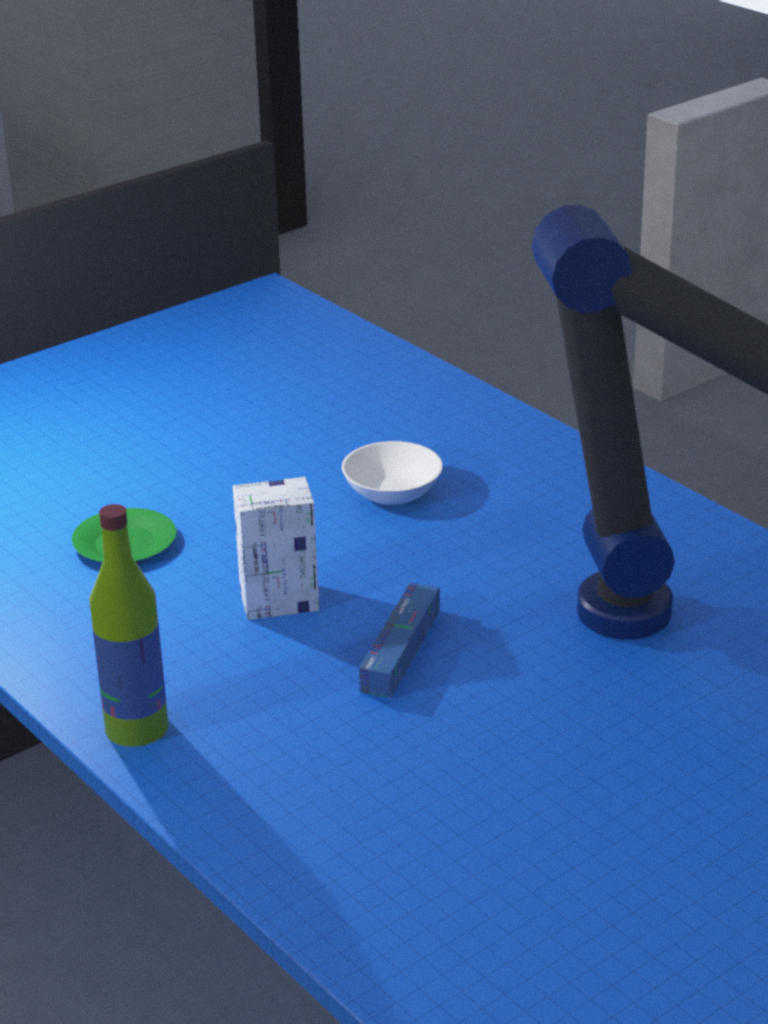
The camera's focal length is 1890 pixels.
straight-line distance the bowl at (392, 471) to the box at (276, 547) (m): 0.4
depth at the box at (276, 547) (m): 2.4
depth to the bowl at (392, 471) (m): 2.7
the bottle at (127, 640) depth value (m): 2.1
farther from camera (the spot at (457, 846) vs the spot at (242, 560)): spot at (242, 560)
